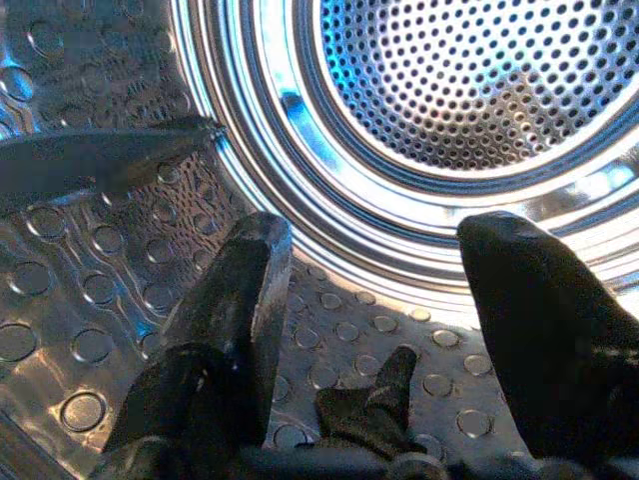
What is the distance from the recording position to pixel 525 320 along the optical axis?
0.071 metres

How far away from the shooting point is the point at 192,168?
1.432ft

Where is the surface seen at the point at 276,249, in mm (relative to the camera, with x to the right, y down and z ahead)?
(-9, 3, 78)

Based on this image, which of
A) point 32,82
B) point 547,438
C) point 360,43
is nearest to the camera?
point 547,438

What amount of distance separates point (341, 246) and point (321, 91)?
0.183 m

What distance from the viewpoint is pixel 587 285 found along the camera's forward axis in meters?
0.064

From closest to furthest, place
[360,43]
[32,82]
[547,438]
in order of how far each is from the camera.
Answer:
[547,438], [32,82], [360,43]

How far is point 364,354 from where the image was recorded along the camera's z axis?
364mm

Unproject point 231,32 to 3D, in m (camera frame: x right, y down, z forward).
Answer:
(-0.096, -0.216, 0.431)

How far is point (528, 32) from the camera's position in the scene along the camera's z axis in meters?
0.394

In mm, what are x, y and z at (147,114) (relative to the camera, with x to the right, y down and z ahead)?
(-182, -126, 423)

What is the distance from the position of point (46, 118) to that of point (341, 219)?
30.3 centimetres

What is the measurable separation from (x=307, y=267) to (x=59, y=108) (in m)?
0.291

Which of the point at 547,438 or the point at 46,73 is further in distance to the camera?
the point at 46,73

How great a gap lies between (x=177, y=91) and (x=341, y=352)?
0.327m

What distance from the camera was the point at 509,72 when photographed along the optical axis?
0.414m

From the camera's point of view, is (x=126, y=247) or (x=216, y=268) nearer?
(x=216, y=268)

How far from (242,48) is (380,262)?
28.5cm

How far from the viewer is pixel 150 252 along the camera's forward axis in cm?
36.3

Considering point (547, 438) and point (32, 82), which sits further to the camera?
point (32, 82)

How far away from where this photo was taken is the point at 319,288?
0.467m

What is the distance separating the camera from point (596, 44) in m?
0.373

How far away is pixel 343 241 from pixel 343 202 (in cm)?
4.7
